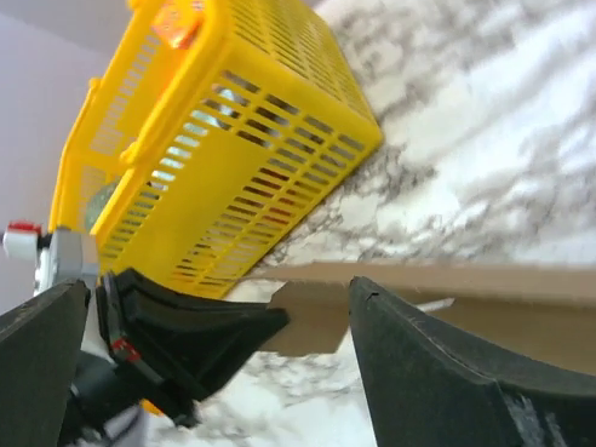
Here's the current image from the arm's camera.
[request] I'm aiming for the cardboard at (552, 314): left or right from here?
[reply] right
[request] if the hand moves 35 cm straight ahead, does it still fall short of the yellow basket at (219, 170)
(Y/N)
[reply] N.
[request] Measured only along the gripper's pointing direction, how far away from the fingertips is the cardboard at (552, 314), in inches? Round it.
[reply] 3
